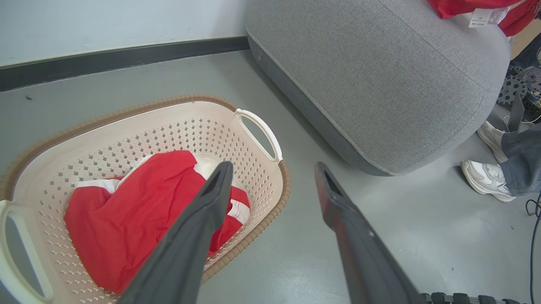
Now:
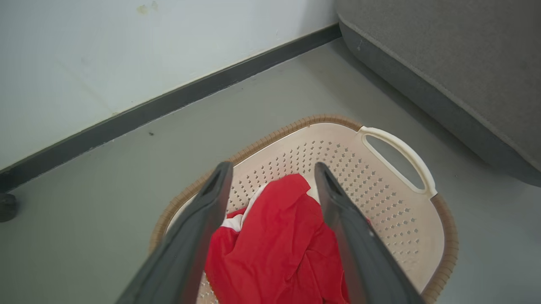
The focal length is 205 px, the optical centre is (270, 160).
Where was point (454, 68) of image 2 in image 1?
[316, 82]
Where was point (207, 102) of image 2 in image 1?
[105, 76]
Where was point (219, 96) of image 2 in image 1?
[120, 73]
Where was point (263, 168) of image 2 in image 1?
[146, 135]
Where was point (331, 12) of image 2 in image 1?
[242, 25]
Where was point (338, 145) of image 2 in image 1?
[222, 125]
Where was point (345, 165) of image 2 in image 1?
[229, 145]
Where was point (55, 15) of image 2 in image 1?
out of view
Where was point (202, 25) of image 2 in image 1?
out of view
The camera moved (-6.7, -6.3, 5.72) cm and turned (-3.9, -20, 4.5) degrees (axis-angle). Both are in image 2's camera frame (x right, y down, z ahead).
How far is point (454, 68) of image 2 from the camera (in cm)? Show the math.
In image 1: (316, 82)
Lens distortion: too large to triangulate
Depth by eye: about 30.9 cm
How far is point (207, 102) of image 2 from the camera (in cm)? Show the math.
In image 1: (105, 76)
Lens distortion: too large to triangulate
Depth by eye: about 47.5 cm
